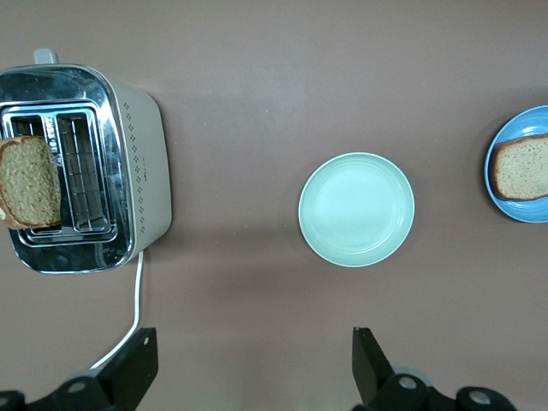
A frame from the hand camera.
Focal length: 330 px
When listing objects in order starting from the image's left edge, does the toaster come after or before the gripper? -> before
Which side of the toaster would you tap to send it away from the middle of the picture, left or right? -> right
